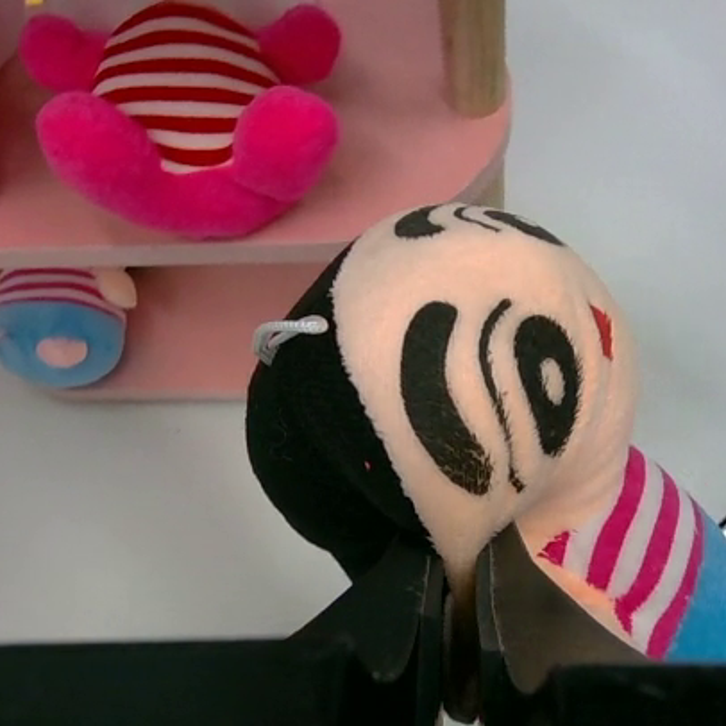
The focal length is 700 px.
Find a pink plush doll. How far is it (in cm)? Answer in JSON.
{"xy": [183, 126], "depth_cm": 28.3}
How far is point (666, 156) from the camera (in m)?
0.57
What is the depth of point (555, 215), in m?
0.56
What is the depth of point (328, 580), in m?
0.46
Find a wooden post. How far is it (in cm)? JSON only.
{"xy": [476, 45], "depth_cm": 31.5}
